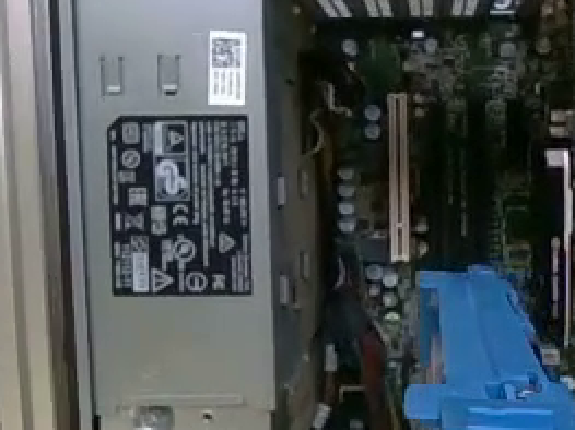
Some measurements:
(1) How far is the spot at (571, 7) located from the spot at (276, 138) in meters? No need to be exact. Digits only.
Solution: 0.16
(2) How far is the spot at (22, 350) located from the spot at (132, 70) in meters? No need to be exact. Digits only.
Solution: 0.26
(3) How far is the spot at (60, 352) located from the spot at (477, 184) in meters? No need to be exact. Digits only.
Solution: 0.26
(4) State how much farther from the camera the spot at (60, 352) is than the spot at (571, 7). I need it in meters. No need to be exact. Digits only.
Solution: 0.14
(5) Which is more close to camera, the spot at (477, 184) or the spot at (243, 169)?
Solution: spot at (243, 169)
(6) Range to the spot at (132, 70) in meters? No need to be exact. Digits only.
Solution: 0.32
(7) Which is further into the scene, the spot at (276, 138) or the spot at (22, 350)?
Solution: spot at (22, 350)
